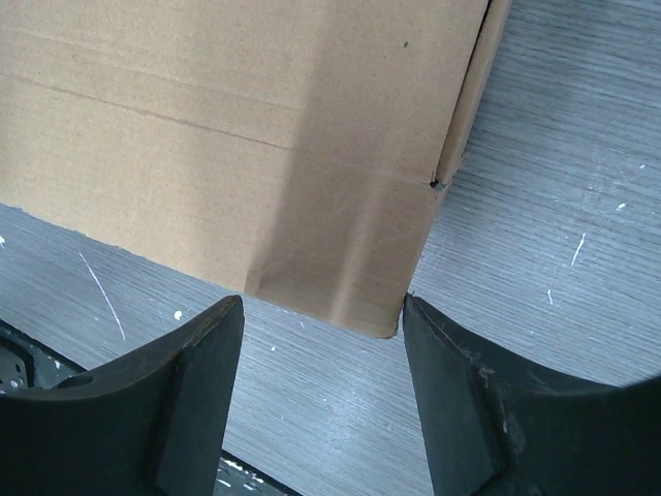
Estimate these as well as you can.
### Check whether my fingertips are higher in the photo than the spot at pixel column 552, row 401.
yes

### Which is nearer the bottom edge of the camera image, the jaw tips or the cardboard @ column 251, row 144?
the jaw tips

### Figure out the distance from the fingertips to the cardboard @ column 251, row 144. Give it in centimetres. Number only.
6.0

